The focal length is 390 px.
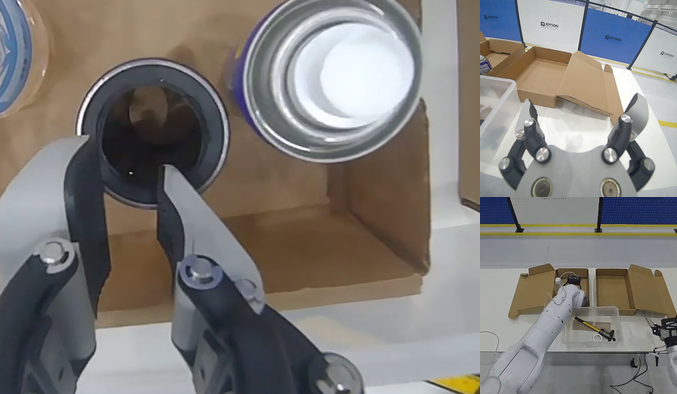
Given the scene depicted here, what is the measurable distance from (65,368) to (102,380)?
0.139 ft

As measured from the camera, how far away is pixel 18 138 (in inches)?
7.26

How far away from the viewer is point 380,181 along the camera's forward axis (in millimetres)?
173

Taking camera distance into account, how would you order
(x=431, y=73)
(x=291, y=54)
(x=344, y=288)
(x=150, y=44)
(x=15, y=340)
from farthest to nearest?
(x=431, y=73) > (x=150, y=44) > (x=344, y=288) > (x=291, y=54) > (x=15, y=340)

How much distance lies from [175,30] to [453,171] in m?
0.149

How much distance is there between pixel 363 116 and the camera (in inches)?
3.62

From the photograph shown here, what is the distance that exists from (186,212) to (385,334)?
0.071 m

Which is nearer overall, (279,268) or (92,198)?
(92,198)

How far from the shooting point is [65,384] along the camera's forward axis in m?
0.087

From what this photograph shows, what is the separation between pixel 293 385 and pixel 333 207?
5.63 inches

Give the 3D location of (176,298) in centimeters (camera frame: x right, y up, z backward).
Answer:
(-1.5, -2.4, -9.3)

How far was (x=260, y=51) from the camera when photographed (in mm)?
96

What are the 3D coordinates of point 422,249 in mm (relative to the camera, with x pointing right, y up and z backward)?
(61, -18, -155)

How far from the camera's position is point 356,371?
3.32 inches

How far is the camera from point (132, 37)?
0.584 feet

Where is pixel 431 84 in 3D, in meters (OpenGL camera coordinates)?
(0.087, 0.053, -0.205)

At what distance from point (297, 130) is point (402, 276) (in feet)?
0.264

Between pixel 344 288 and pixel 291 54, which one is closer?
pixel 291 54

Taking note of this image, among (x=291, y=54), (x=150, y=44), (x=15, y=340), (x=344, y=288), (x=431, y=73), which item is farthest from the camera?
(x=431, y=73)

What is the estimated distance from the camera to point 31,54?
0.147 metres

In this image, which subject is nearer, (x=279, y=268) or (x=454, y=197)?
(x=279, y=268)

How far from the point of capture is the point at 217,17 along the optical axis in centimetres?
18.0
